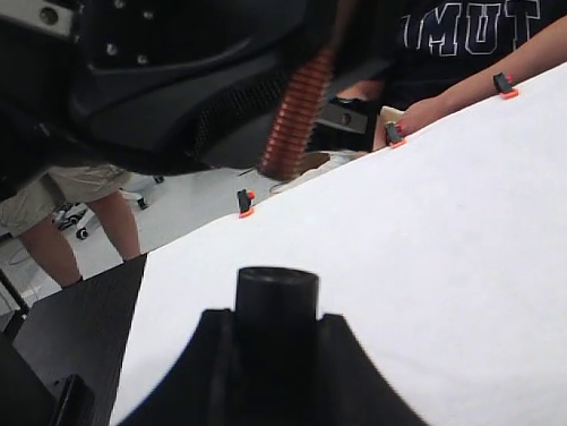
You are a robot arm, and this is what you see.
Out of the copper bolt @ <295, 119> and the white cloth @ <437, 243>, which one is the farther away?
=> The white cloth
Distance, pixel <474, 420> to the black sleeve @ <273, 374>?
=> 0.233 m
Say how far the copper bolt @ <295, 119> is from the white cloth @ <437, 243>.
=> 0.363 m
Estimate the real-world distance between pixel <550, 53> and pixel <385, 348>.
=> 0.498 m
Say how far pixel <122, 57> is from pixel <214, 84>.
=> 0.025 m
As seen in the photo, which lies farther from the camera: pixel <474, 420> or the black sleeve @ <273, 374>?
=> Pixel <474, 420>
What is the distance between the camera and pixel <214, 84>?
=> 0.107 m
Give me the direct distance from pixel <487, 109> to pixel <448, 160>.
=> 0.103 m
